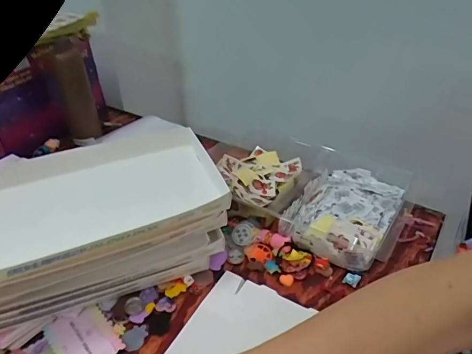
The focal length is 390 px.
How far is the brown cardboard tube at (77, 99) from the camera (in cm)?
74.8
